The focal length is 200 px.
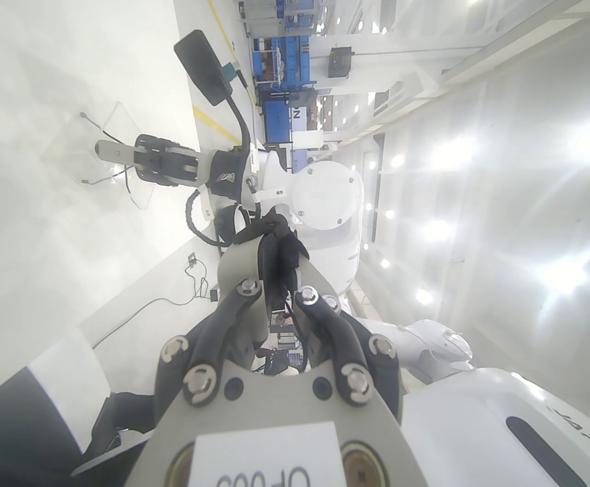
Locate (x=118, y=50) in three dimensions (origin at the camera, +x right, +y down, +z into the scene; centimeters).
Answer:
(-24.0, -27.7, 29.8)

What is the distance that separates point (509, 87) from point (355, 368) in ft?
18.515

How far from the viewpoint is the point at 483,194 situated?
3.761 m

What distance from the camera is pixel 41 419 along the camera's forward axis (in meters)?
0.418

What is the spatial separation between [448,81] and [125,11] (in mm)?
5700

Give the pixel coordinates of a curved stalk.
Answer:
(243, 128)

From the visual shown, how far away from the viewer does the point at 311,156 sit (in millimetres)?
6059

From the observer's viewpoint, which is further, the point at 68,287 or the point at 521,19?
the point at 521,19

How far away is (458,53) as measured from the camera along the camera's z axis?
12.961ft

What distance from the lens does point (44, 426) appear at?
1.386 feet

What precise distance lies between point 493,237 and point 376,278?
283.6cm

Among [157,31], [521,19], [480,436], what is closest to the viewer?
[480,436]

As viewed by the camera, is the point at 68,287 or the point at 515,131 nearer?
the point at 68,287

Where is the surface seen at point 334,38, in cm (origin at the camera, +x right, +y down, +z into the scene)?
(104.4, -417.9, 423.2)

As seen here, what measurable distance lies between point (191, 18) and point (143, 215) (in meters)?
2.561

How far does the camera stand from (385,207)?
18.777ft

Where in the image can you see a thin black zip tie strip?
[298, 318]

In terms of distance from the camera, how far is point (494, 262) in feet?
12.008

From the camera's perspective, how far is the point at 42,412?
422 mm
